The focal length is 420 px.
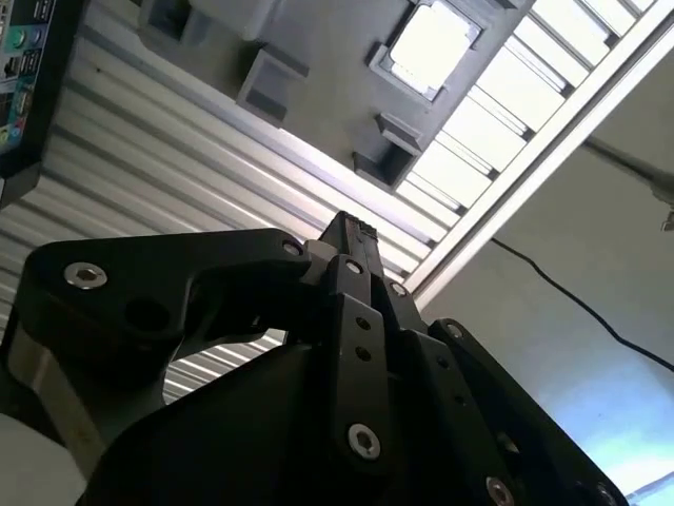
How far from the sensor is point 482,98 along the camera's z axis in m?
0.314

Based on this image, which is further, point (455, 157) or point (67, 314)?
point (455, 157)

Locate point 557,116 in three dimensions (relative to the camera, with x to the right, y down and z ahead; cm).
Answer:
(17.2, -10.5, 32.1)

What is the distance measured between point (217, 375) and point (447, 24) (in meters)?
0.404

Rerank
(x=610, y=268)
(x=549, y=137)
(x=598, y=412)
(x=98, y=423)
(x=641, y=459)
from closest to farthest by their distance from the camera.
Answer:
(x=98, y=423), (x=549, y=137), (x=610, y=268), (x=598, y=412), (x=641, y=459)

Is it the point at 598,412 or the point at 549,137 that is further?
the point at 598,412

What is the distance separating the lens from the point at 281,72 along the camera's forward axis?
29.6 centimetres

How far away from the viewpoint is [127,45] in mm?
291

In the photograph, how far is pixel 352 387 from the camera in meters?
0.072

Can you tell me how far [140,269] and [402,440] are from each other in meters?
0.058

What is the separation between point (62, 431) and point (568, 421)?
223.3cm

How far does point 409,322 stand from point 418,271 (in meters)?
0.291

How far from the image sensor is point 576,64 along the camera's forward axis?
11.89 inches

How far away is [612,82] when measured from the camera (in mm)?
310

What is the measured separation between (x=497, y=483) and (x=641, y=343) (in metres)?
1.962

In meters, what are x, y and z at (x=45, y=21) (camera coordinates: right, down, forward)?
(-0.184, -0.146, 0.261)

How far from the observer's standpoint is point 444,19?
0.877 feet

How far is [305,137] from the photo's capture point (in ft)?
1.058

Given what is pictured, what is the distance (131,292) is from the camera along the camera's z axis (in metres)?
0.071

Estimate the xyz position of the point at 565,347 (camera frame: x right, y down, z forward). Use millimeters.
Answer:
(893, 372, 1615)

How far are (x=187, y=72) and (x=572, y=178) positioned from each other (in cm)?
125.3

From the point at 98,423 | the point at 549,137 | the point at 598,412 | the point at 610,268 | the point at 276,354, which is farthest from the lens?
the point at 598,412

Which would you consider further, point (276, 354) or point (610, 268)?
point (610, 268)
